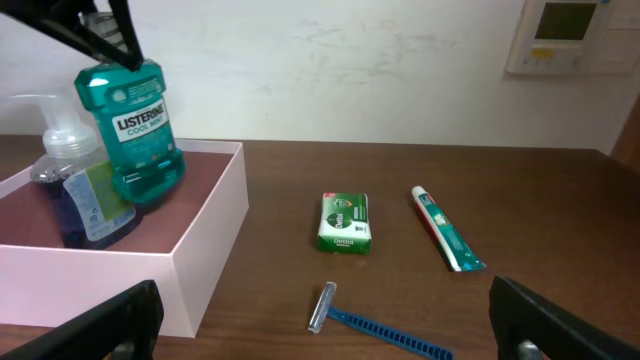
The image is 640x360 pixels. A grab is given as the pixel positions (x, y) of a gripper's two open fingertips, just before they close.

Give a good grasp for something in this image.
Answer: [[407, 223], [448, 214]]

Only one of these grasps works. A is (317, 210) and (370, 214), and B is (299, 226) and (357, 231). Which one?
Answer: A

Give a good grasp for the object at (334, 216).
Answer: [[312, 225], [375, 229]]

